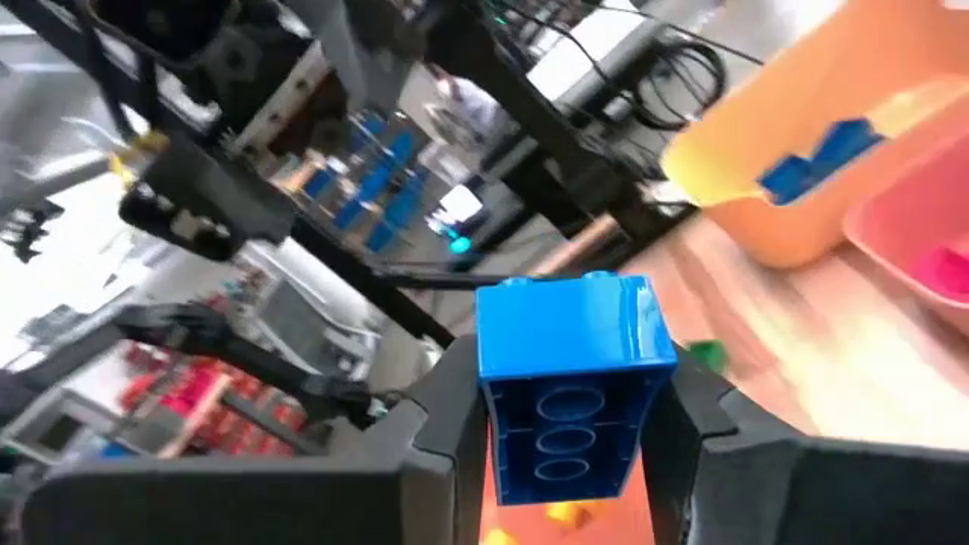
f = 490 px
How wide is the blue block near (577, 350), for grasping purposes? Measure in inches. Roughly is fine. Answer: 1 inch
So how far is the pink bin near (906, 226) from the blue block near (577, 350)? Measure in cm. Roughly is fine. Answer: 42 centimeters
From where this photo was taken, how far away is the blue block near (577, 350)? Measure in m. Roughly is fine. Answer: 0.08 meters
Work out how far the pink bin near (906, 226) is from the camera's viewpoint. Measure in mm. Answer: 365 millimeters
